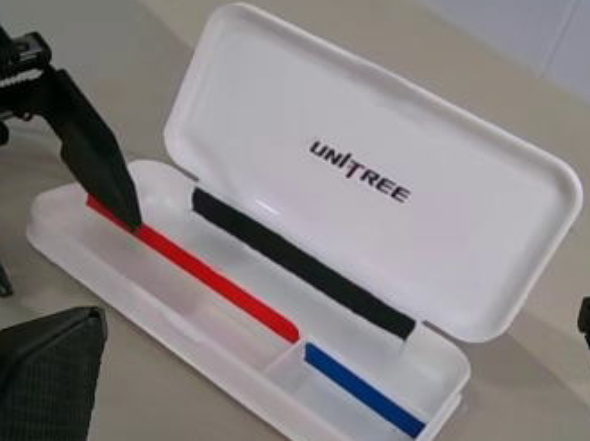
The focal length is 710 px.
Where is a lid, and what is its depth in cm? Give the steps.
Location: (444, 215)
Edges: (185, 84), (543, 267)
Size in the image = sqrt((543 - 185)**2 + (267 - 84)**2) = 402 px
Real size ~ 18.5 cm
Distance from the camera = focal length * real size / size in the image = 710 * 18.5 / 402 = 32.7 cm
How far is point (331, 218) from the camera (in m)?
0.328
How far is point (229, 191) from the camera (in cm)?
34.6
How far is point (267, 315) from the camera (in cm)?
31.7
